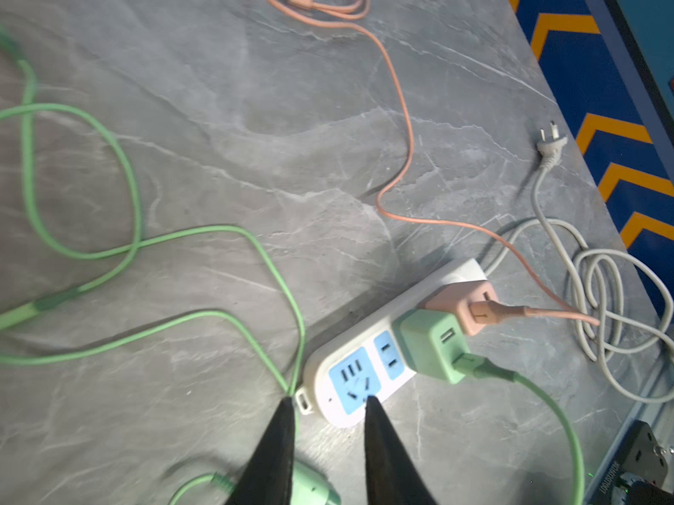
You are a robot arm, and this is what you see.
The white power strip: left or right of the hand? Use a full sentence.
To grasp the white power strip, the jaws have to slide right.

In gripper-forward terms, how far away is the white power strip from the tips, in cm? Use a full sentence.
Moving straight along its axis, the tool tip reaches the level of the white power strip after 9.1 cm.

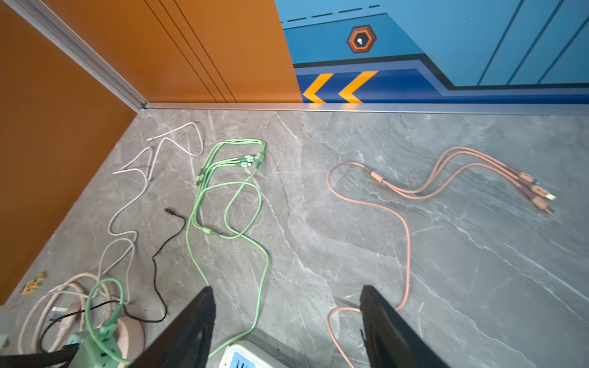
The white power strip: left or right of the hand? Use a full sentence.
To grasp the white power strip, the jaws have to slide left.

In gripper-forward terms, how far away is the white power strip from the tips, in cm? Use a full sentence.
Moving straight along its axis, the tool tip reaches the level of the white power strip after 7.9 cm.

